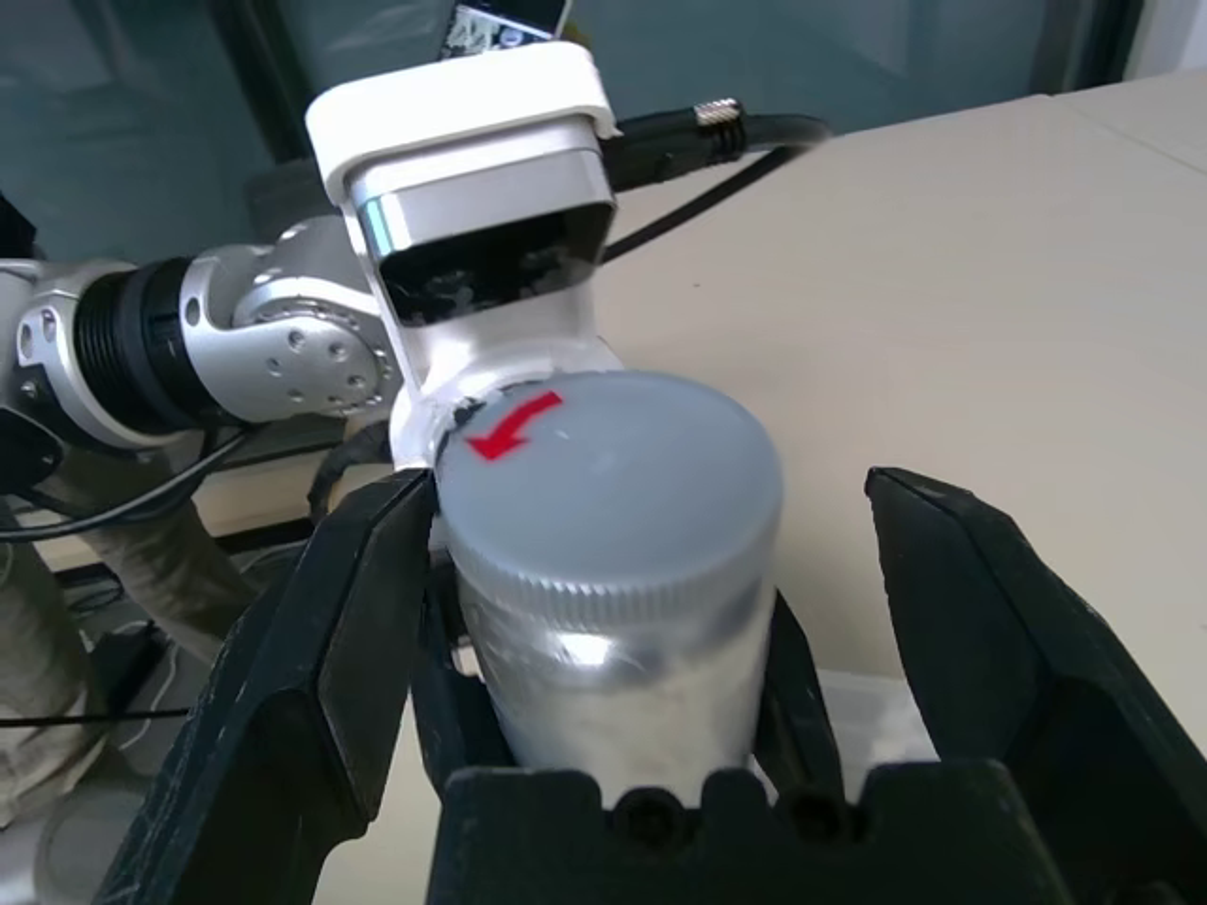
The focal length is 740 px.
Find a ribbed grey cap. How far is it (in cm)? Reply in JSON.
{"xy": [627, 504], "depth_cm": 10.2}
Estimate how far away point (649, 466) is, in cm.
10.8
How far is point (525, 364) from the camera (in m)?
0.17
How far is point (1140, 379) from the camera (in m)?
0.38
